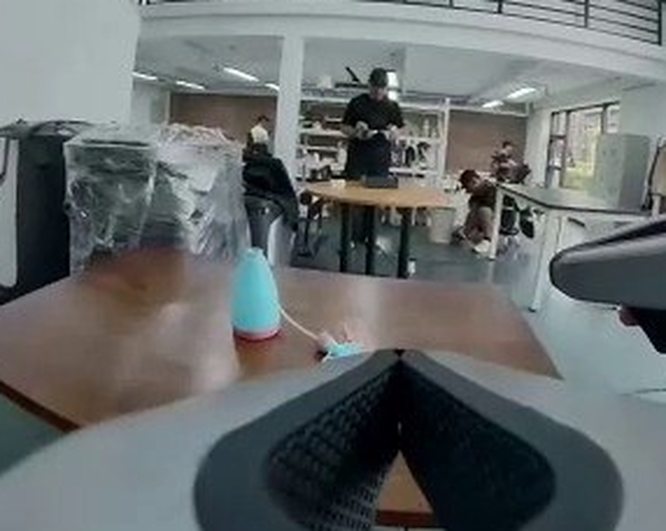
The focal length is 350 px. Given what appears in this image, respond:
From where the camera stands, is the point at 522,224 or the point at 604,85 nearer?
the point at 522,224

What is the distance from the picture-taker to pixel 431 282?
2.800ft

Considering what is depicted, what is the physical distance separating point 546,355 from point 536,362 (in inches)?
1.29

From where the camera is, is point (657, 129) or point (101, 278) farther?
point (657, 129)

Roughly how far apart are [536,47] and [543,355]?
4.253 meters

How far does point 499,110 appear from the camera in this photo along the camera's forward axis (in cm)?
596.1

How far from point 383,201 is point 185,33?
376.3 centimetres

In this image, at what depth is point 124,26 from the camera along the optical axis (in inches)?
87.90

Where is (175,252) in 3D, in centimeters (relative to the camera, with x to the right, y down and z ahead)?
(-41.9, -2.3, 93.7)

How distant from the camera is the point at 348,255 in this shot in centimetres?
230.7

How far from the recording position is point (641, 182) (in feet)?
12.311

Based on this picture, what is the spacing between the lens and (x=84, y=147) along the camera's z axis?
1038 mm

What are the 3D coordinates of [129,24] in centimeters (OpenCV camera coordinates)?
(-173.8, -180.5, 227.1)

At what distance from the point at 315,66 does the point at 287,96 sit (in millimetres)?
1261

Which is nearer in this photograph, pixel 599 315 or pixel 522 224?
pixel 599 315

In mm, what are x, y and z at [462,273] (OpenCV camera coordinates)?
(1058, 94, 2817)

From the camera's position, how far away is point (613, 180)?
4040 mm

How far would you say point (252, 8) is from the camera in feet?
11.146

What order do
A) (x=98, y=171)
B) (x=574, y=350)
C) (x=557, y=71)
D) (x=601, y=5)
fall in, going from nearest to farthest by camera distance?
(x=98, y=171) → (x=574, y=350) → (x=601, y=5) → (x=557, y=71)

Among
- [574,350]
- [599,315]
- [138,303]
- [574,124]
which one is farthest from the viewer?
[574,124]

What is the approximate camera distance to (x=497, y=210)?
9.601 feet

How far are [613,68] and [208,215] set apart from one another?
483.3 centimetres

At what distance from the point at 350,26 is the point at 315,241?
2.527m
